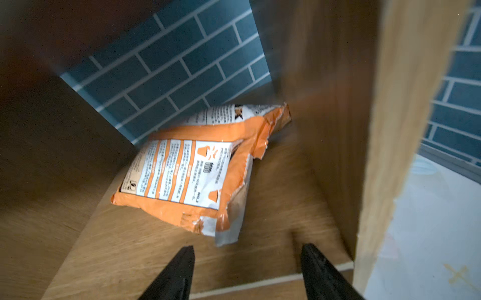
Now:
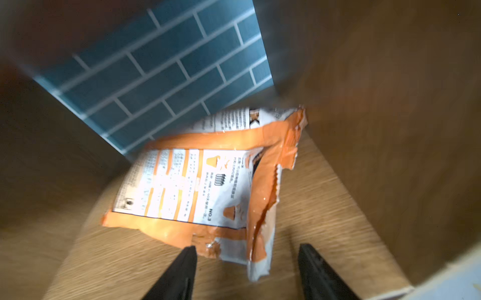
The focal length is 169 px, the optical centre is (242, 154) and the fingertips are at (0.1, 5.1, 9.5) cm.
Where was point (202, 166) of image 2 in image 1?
[194, 155]
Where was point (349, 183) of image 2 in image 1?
[319, 174]
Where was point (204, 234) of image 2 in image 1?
[192, 213]
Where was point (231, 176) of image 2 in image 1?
[218, 164]
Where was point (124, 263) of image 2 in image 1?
[128, 235]
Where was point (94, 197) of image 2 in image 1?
[108, 181]
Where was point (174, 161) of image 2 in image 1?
[171, 150]
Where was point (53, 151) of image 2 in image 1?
[76, 138]
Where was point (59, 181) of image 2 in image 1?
[80, 165]
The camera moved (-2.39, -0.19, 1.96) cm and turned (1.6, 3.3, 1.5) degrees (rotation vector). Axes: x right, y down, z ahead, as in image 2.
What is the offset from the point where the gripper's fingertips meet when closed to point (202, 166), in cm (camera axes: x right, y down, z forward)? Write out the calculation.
In image 1: (194, 155)
Lens distortion: small
With the camera's turn undone = (194, 155) rotated by (-1.6, -3.3, -1.5) degrees = (183, 161)
Disparity in x = 183 - 202 = -19 px
Pixels from centre = 183 - 242 = -59 px
Depth = (focal length * move right - pixels from centre * move ahead) / disparity = (169 * (-2.39) - (-59) * 1.96) / (-19) = (-403.91 - (-115.64)) / (-19) = -288.27 / (-19) = 15.2 cm
Right of the camera = (x - centre x) * depth / focal length = (202 - 242) * 15.2 / 169 = -3.6 cm
Down from the camera = (y - centre y) * depth / focal length = (166 - 154) * 15.2 / 169 = 1.1 cm
Offset = (right, down, depth) - fingertips = (-3.6, 1.1, 15.2) - (0.1, 5.1, 9.5) = (-3.7, -4.0, 5.7) cm
Between the fingers? no
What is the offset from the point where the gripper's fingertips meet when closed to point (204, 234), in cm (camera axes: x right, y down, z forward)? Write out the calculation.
In image 1: (192, 213)
Lens distortion: small
With the camera's turn undone = (192, 213) rotated by (-1.6, -3.3, -1.5) degrees = (182, 221)
Disparity in x = 182 - 204 = -22 px
Pixels from centre = 182 - 242 = -60 px
Depth = (focal length * move right - pixels from centre * move ahead) / disparity = (169 * (-2.39) - (-60) * 1.96) / (-22) = (-403.91 - (-117.6)) / (-22) = -286.31 / (-22) = 13.0 cm
Right of the camera: about -2.9 cm
Down from the camera: about 5.7 cm
Offset = (right, down, depth) - fingertips = (-2.9, 5.7, 13.0) - (0.1, 5.1, 9.5) = (-3.0, 0.6, 3.5) cm
Between the fingers? no
